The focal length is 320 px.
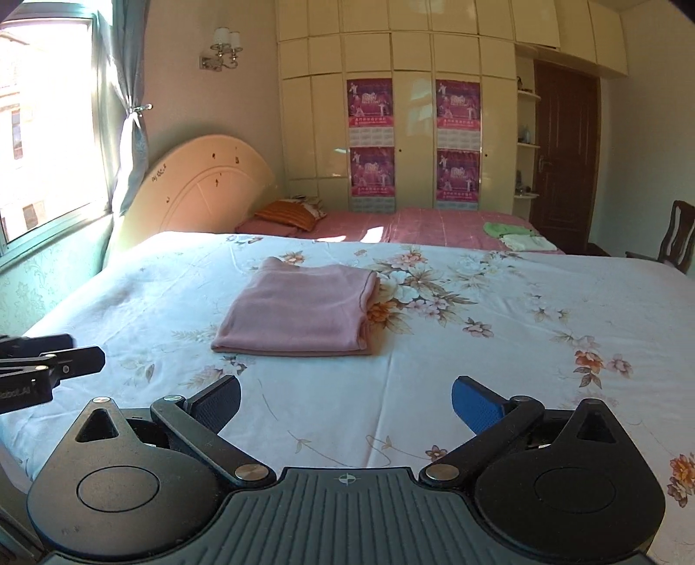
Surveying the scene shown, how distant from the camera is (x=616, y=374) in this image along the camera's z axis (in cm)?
36.5

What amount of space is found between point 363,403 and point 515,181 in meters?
3.110

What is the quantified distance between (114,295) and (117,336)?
18.2cm

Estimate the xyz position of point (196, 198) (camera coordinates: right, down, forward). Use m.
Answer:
(-0.791, -0.537, 1.521)

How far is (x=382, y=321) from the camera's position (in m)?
0.538

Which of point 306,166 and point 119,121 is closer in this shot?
point 119,121

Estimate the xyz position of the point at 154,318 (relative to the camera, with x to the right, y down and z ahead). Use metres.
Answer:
(-0.390, 0.036, 0.574)

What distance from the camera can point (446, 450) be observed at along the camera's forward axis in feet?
1.024

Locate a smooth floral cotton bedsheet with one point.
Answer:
[499,347]

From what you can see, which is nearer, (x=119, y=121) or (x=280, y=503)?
(x=280, y=503)

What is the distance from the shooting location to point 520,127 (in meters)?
2.488

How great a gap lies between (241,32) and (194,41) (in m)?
0.601

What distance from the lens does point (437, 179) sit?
260.9 cm

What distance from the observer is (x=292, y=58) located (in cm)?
223.1

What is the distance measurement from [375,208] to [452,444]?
2702 mm

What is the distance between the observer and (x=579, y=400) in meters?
0.343

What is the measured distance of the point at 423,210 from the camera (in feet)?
7.225

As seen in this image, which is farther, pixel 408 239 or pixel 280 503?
pixel 408 239
